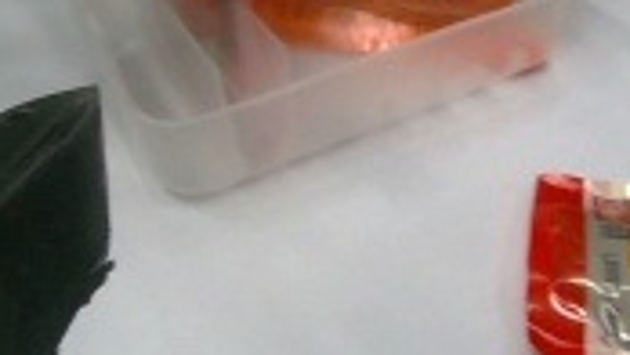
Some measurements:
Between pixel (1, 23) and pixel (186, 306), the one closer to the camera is pixel (186, 306).
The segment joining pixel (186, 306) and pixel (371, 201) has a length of 0.089 m.
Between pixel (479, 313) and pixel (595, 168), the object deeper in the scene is pixel (595, 168).
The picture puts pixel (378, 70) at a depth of 0.336 m.
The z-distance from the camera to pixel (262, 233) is 0.329 m.
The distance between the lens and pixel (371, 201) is 0.340 m.
